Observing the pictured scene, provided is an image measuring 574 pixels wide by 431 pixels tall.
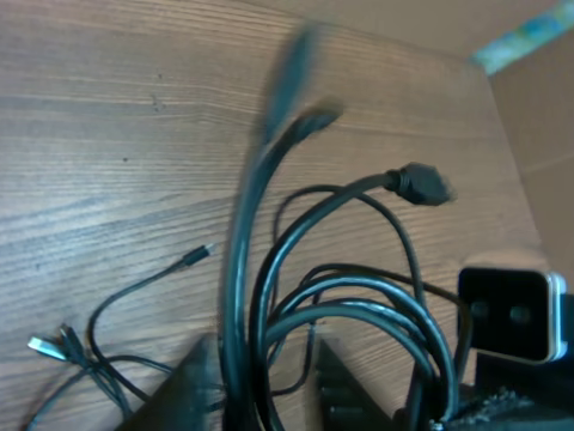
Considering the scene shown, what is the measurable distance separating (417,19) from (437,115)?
0.516ft

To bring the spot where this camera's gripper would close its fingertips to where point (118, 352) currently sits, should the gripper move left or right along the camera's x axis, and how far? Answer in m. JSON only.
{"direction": "left", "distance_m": 0.136}

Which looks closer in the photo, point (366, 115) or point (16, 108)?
point (16, 108)

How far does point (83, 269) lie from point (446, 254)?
0.496m

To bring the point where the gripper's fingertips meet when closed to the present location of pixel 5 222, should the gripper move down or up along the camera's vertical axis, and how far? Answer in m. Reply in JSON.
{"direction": "up", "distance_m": 0.029}

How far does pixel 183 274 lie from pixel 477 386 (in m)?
0.257

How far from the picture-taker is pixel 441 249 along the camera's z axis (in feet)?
1.940

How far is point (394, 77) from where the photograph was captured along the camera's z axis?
639 millimetres

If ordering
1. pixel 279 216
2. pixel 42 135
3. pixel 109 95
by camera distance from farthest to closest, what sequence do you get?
pixel 279 216 > pixel 109 95 > pixel 42 135

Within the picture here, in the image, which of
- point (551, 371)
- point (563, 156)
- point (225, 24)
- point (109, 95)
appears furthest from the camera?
point (563, 156)

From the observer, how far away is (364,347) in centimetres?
46.4

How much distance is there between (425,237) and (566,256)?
350 mm

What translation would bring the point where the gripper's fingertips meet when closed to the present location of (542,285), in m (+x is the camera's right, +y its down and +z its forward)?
(0.122, -0.002, 0.087)

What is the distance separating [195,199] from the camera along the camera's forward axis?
1.290 feet

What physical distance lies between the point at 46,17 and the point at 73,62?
0.163 ft

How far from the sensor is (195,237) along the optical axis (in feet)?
1.255

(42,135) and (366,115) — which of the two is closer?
(42,135)

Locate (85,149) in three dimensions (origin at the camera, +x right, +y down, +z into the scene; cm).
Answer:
(-18.4, -6.1, 34.5)

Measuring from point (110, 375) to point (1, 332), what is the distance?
0.088m

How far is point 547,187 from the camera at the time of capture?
752 millimetres

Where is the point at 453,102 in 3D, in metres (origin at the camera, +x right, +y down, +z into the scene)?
(0.303, -0.206, 0.721)

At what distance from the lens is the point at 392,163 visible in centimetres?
58.0

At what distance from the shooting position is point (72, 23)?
36.8 cm

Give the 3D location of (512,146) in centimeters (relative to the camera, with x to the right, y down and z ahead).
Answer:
(45.2, -13.8, 80.0)

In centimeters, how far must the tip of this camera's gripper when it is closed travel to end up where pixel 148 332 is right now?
27.7

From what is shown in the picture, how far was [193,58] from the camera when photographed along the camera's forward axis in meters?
0.435

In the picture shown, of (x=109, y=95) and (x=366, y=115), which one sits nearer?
(x=109, y=95)
